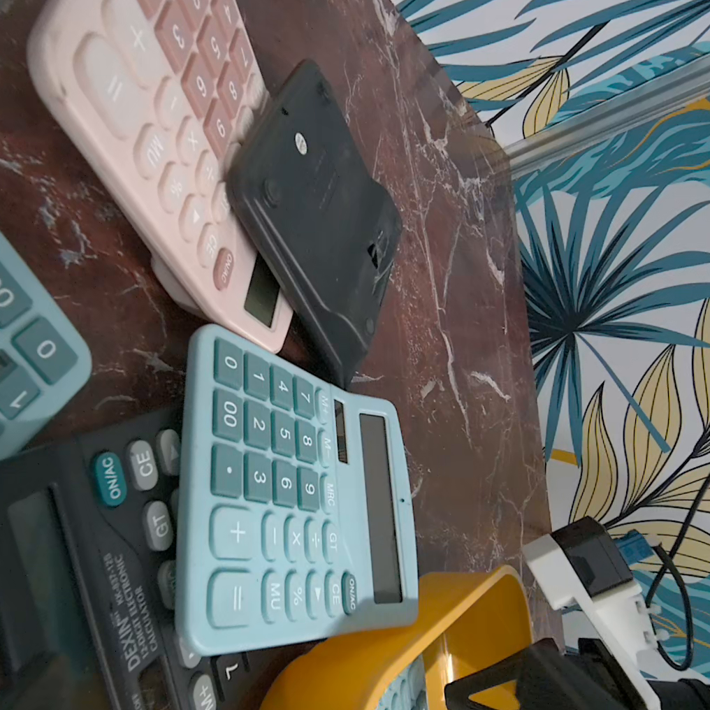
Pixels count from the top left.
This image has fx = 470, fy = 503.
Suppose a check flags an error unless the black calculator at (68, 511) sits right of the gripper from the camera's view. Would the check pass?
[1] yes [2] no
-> 2
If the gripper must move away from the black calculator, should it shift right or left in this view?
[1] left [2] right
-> 2
